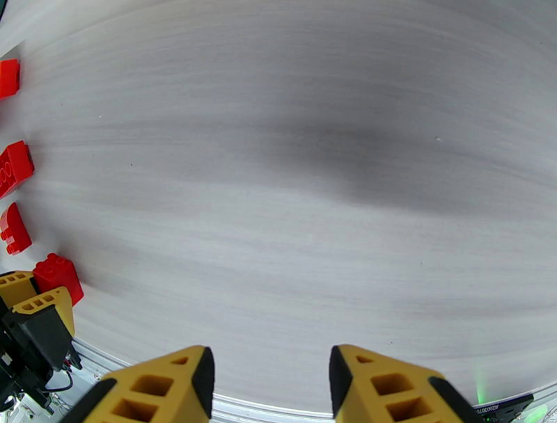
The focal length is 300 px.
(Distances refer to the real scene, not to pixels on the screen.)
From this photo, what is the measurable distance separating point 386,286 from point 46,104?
25.3 cm

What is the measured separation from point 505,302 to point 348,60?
0.18 m

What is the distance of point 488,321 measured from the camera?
0.15 metres

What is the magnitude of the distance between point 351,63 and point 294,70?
0.98 inches

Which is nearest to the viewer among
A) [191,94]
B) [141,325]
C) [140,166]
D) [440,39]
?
[440,39]

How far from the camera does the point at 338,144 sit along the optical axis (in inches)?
4.93

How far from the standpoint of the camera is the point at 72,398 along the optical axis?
417 millimetres

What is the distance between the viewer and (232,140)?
13.4 cm

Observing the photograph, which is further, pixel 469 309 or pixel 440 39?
pixel 469 309

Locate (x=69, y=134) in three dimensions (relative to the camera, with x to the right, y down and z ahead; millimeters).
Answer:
(-136, -53, 150)

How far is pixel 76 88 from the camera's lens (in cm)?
13.6

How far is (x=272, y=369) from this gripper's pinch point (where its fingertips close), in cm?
12.6

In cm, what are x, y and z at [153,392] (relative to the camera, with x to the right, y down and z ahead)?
(-3.7, 5.3, 7.0)

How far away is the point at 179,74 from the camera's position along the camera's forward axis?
0.12m

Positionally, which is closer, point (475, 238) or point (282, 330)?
point (475, 238)

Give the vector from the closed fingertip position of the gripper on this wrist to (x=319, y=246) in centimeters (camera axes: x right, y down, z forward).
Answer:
(2.0, -3.3, 5.8)

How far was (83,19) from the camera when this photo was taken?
11.5cm

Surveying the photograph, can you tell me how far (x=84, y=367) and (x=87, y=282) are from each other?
0.704 feet

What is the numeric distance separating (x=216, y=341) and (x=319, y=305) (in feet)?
0.28

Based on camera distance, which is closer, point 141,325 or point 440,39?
point 440,39

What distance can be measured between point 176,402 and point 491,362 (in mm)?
242

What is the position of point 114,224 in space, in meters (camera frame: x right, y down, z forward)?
(-0.106, 0.006, 0.170)

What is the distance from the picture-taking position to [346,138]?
123 mm

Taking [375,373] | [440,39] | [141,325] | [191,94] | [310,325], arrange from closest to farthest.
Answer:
1. [375,373]
2. [440,39]
3. [191,94]
4. [310,325]
5. [141,325]

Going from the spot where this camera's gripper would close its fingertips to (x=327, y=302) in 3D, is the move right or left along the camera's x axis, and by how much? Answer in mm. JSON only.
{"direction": "right", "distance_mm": 27}

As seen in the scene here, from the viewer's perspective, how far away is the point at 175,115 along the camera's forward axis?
13.3 centimetres

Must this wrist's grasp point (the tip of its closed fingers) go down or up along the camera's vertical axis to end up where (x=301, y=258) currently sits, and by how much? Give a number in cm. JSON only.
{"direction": "up", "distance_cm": 2.6}
